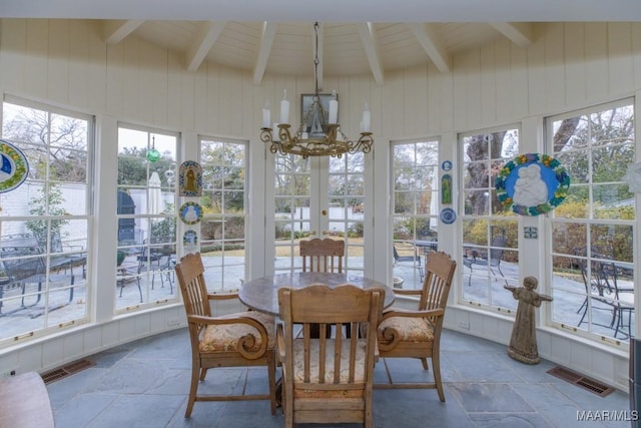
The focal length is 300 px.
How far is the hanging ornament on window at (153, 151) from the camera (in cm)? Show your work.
Opposite edges: (151, 137), (158, 160)
Real span ≈ 25.6 cm
Span in pixels = sqrt((158 - 151)^2 + (160 - 137)^2) = 24 px
Distance = focal length * real span / span in pixels = 300 * 25.6 / 24 = 320.0 cm
